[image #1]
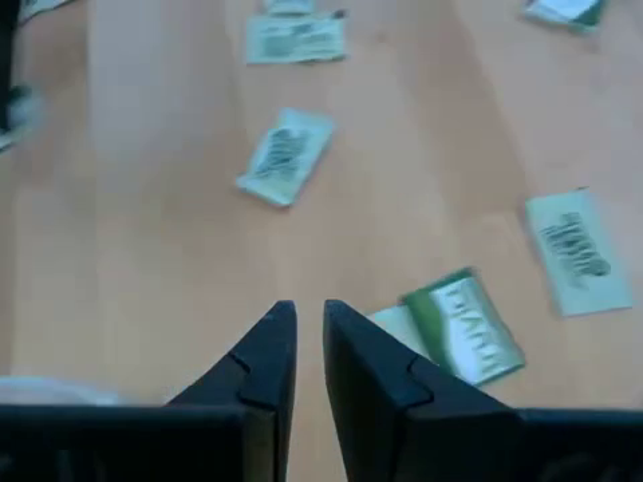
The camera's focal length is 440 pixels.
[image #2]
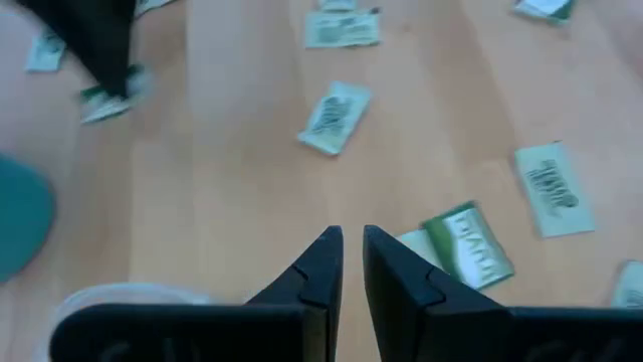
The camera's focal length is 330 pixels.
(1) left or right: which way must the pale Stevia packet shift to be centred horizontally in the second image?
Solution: left
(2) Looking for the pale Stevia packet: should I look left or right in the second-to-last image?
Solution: right
